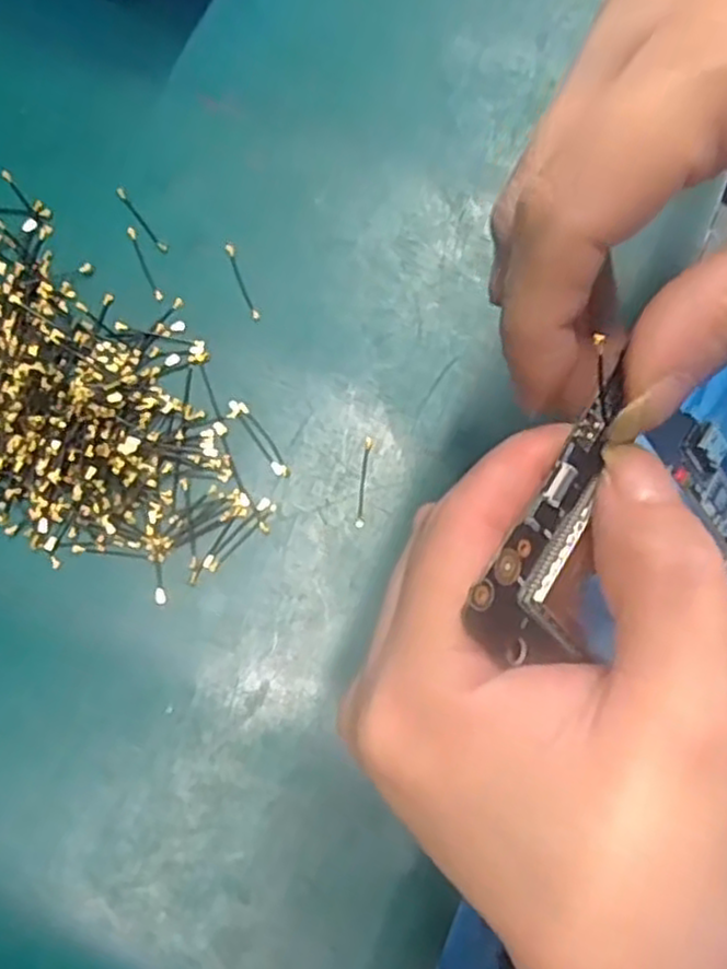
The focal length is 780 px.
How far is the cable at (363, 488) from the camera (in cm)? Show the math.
Edge pixels: (369, 437), (358, 528)
Physical span ≈ 2.8 cm
Span in pixels = sqrt((369 - 358)^2 + (528 - 437)^2) = 92 px
Depth = focal length * physical span / span in pixels = 780 * 2.8 / 92 = 23.7 cm
